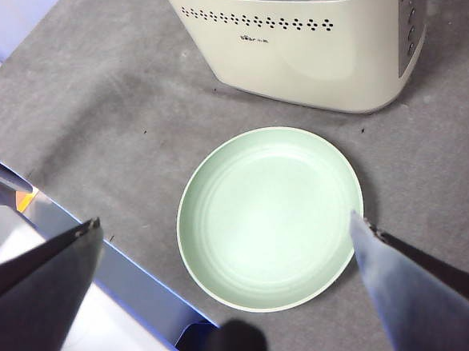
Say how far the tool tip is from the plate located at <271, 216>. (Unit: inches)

10.4 inches

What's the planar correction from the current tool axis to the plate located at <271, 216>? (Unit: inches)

1.8 inches right, 5.1 inches down

